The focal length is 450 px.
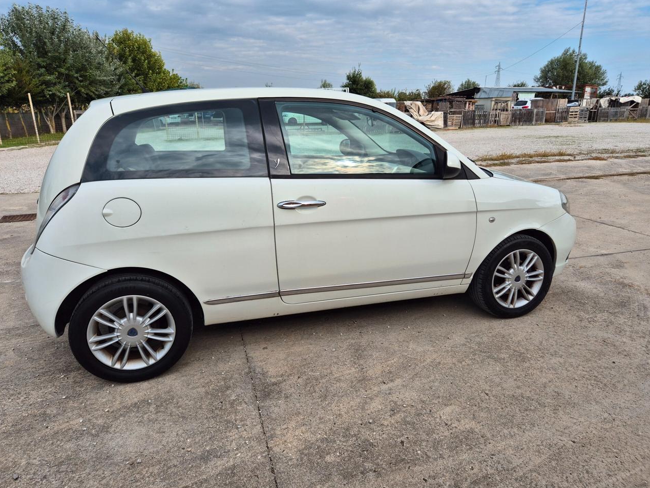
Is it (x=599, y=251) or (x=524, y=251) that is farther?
(x=599, y=251)

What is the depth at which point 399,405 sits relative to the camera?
8.48 ft

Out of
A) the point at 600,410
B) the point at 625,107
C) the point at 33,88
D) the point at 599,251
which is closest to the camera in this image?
the point at 600,410

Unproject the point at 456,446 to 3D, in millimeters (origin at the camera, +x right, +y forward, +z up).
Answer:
(660, 2271, -1016)

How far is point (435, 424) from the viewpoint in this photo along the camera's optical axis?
2428mm

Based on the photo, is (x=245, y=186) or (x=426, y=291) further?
(x=426, y=291)

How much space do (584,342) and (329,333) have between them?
183cm

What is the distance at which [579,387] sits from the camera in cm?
271

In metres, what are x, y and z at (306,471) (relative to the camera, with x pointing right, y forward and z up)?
(-0.09, 2.13, -1.07)

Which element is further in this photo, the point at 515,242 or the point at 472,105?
the point at 472,105

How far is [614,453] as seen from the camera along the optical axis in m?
2.20

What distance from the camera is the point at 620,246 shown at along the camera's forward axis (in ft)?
17.4

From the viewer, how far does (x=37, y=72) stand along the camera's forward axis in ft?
87.7

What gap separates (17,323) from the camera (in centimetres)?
357

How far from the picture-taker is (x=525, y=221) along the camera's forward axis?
3.43 m

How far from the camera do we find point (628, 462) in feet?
7.04

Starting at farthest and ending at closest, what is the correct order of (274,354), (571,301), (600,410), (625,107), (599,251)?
1. (625,107)
2. (599,251)
3. (571,301)
4. (274,354)
5. (600,410)

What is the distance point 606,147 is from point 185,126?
16.2 metres

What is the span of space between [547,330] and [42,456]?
3320 millimetres

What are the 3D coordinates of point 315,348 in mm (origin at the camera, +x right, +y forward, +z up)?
(-69, 3188, -739)

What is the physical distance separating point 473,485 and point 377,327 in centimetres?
153

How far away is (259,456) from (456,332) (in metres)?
1.79

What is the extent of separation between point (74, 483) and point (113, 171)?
161cm
